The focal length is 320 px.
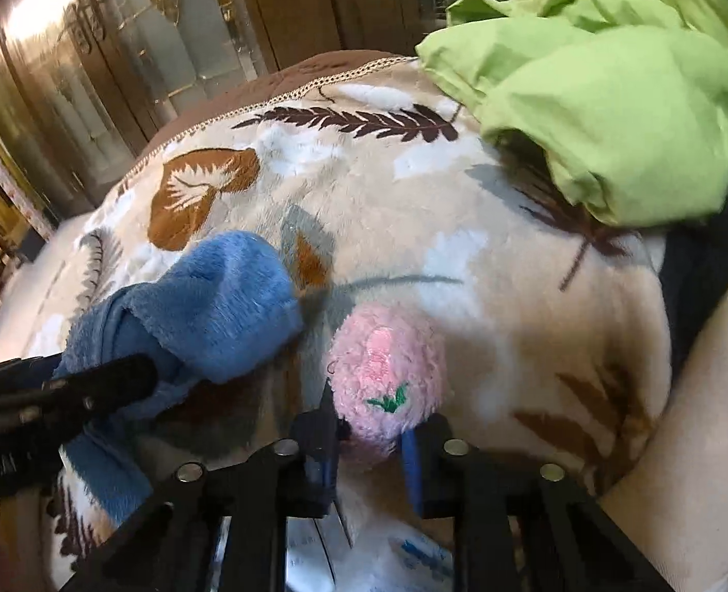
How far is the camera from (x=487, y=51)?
0.538 feet

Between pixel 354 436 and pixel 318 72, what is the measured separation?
36.6 cm

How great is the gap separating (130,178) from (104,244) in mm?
116

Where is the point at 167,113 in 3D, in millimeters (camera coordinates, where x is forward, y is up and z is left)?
(833, 658, 694)

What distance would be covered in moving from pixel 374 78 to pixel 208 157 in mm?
170

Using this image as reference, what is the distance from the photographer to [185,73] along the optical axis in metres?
0.70

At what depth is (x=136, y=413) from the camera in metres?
0.11

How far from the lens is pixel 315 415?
9.5 cm

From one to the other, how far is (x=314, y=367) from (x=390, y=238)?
0.08m

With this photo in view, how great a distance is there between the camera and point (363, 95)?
0.26 meters

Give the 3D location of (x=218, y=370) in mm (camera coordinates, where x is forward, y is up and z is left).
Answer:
(116, -29, 59)

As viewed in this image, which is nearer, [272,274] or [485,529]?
[485,529]

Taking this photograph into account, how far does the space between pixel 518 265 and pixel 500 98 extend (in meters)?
0.08

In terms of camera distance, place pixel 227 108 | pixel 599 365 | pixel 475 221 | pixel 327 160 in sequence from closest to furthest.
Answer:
pixel 599 365
pixel 475 221
pixel 327 160
pixel 227 108

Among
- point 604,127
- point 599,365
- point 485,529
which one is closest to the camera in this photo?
point 485,529

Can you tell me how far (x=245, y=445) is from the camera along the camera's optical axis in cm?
12.0

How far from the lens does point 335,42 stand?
0.58m

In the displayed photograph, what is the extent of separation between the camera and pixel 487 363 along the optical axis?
12.4 cm

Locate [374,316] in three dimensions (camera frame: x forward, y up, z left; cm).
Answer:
(10.3, -0.7, -0.3)

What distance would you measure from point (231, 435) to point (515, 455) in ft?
0.39

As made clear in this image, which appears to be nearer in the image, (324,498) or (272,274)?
(324,498)

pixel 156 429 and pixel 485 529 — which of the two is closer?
pixel 485 529

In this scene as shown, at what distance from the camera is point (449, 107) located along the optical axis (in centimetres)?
22.3
